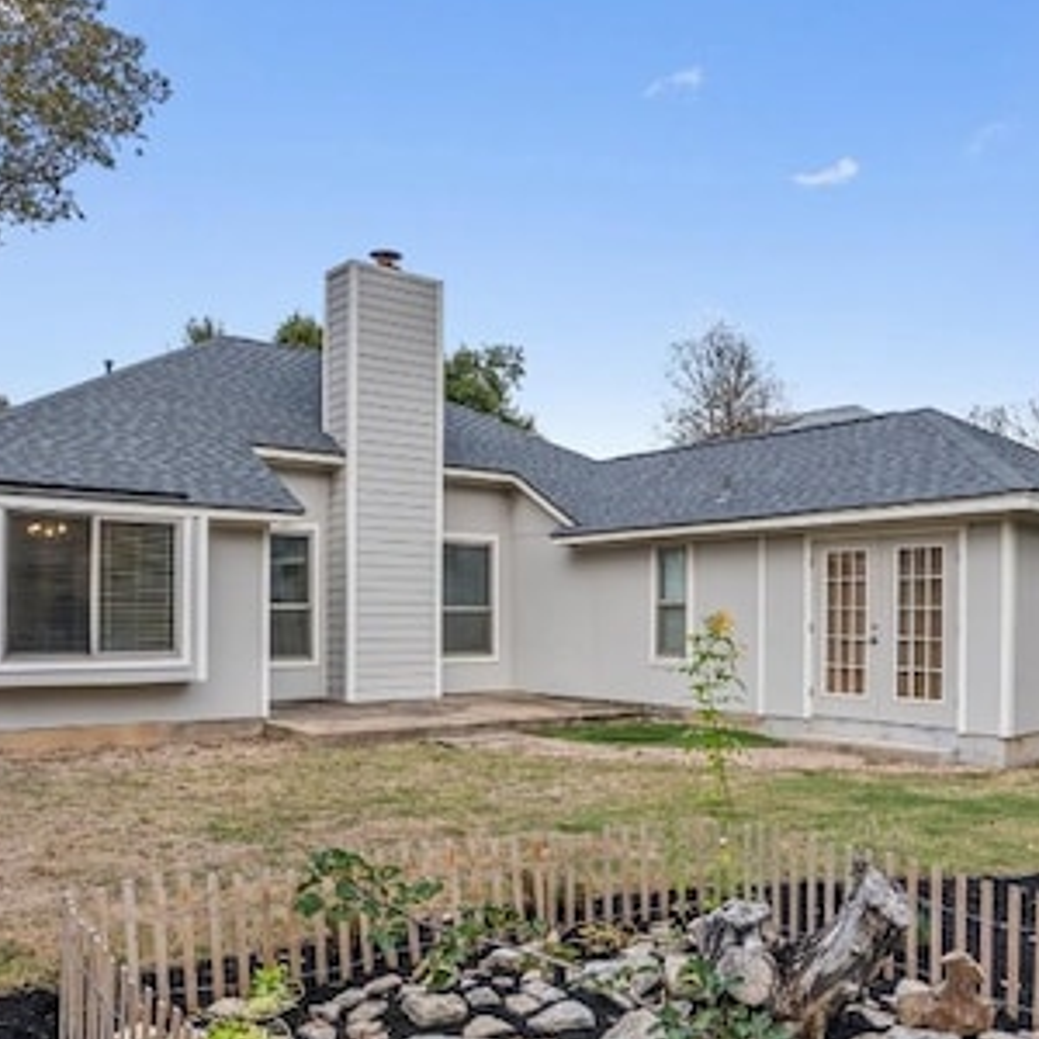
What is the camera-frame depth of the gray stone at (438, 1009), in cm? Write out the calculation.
Edge pixels: (399, 1007), (468, 1010)
Physical span across the view ≈ 25.2 cm
Span in pixels = √((468 - 399)² + (1010 - 1007)²) = 69 px
Focal length ≈ 1150 px
Depth = focal length · physical span / span in pixels = 1150 · 25.2 / 69 = 420.0 cm
